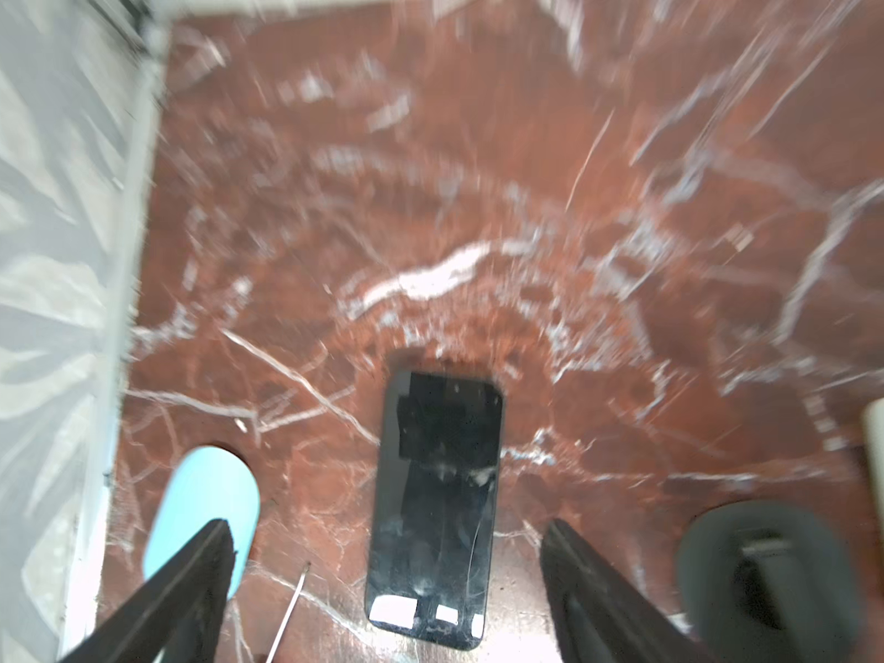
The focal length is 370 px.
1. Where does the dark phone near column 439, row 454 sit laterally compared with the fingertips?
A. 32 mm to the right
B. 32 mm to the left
A.
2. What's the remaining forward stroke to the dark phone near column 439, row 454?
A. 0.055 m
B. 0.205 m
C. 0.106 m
C.
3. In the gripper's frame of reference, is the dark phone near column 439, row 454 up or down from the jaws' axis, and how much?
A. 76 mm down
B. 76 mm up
A.
